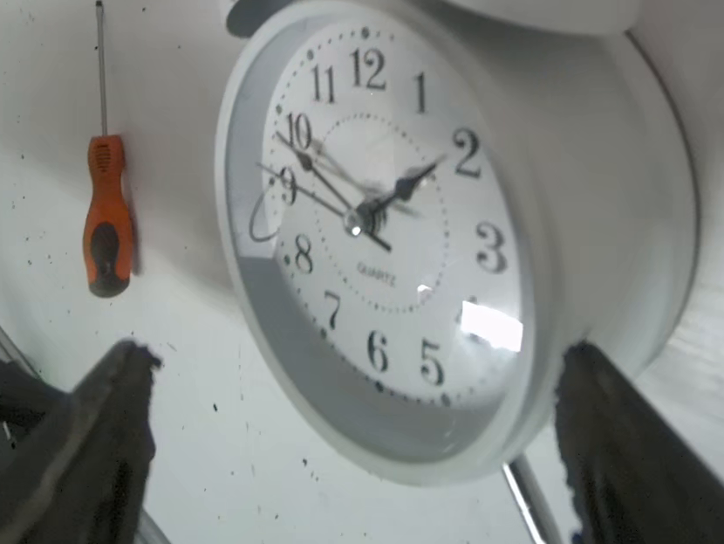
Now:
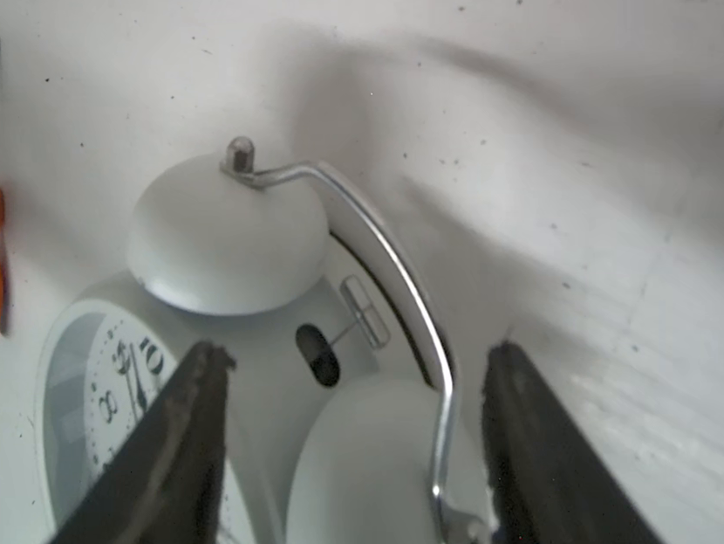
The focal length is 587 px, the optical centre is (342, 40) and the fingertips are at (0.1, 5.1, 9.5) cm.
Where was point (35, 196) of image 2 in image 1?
[149, 143]
